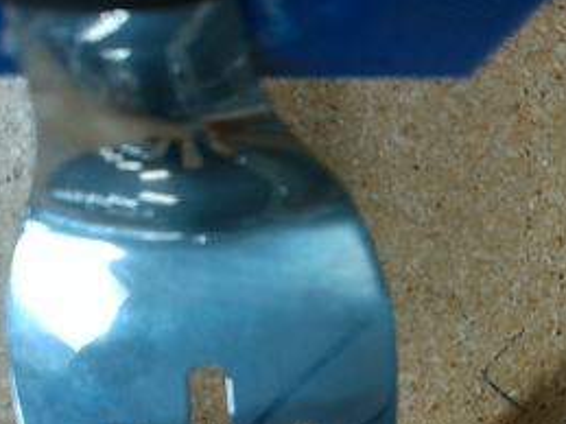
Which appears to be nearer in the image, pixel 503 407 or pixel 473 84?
pixel 473 84

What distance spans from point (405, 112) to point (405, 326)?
5.0 cm

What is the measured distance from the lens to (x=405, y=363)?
15.7cm

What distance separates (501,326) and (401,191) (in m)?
0.043

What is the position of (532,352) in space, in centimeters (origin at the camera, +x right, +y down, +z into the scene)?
(6.0, 3.4, 16.0)

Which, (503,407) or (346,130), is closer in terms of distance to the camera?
(346,130)

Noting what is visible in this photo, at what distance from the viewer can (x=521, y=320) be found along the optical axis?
15.7cm

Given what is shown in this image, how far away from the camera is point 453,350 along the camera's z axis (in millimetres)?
157

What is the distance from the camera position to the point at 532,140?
14.5 cm

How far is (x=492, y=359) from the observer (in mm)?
159

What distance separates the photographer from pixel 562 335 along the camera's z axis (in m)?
0.160

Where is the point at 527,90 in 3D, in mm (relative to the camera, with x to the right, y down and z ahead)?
(53, -26, 142)

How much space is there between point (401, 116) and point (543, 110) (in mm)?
32

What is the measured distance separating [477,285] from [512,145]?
0.033 meters

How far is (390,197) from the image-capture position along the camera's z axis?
145 millimetres

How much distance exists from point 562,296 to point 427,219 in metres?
0.040

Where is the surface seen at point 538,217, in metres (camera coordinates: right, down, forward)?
(0.058, 0.001, 0.150)

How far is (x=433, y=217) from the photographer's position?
0.483ft

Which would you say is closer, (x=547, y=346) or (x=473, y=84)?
(x=473, y=84)

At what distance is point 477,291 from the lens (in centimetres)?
15.4

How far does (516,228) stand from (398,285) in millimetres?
30
